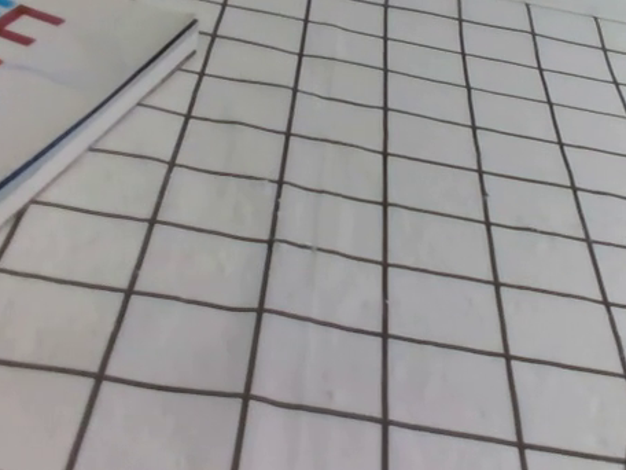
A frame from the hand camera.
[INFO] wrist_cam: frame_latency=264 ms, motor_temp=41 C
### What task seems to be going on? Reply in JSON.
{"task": "unclear", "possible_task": "approaching or picking up a book"}

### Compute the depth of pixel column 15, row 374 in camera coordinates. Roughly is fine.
11 inches

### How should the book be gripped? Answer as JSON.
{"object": "book", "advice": "grip it firmly across its thickness, keeping the covers closed and the pages unbent"}

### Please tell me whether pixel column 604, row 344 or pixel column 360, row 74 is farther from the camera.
pixel column 360, row 74

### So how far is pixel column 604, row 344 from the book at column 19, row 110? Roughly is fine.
10 inches

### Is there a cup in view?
No, there is no cup in view.

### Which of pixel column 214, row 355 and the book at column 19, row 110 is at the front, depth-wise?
pixel column 214, row 355

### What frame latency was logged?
264 ms

